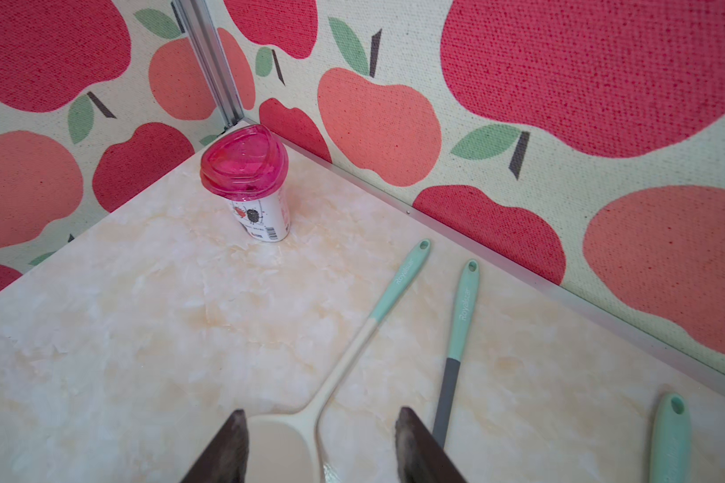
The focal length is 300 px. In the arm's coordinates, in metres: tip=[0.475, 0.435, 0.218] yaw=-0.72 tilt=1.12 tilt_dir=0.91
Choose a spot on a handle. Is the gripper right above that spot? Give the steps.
Handle: at (672, 426)
Going straight down, the gripper lands at: (346, 471)
Offset right in the picture ~ 0.253 m
Offset up in the picture ~ 0.027 m
Picture right, in the arm's axes = (cos(yaw), sin(yaw)) = (cos(-0.72), sin(-0.72)) = (0.752, -0.659)
Picture up, in the arm's axes = (-sin(yaw), cos(yaw)) = (0.659, 0.752)
Move = offset right * picture right + offset up * picture up = 0.253 * (0.752, -0.659) + 0.027 * (0.659, 0.752) = (0.208, -0.146) m
Target = tip + move = (0.475, 0.435) + (0.208, -0.146) = (0.683, 0.289) m
Length of the move = sqrt(0.208**2 + (-0.146)**2) = 0.254 m
Lined up (within 0.02 m)? 0.254 >= 0.02, so no
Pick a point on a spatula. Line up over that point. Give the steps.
Spatula: at (285, 464)
Going straight down, the gripper lands at: (346, 471)
Offset right in the picture ~ -0.053 m
Offset up in the picture ~ 0.004 m
Picture right, in the arm's axes = (cos(yaw), sin(yaw)) = (cos(-0.72), sin(-0.72)) = (0.752, -0.659)
Picture up, in the arm's axes = (-sin(yaw), cos(yaw)) = (0.659, 0.752)
Move = offset right * picture right + offset up * picture up = -0.053 * (0.752, -0.659) + 0.004 * (0.659, 0.752) = (-0.037, 0.038) m
Target = tip + move = (0.475, 0.435) + (-0.037, 0.038) = (0.438, 0.473) m
Length of the move = sqrt((-0.037)**2 + 0.038**2) = 0.053 m
Already lined up (within 0.02 m)? 0.053 >= 0.02, so no
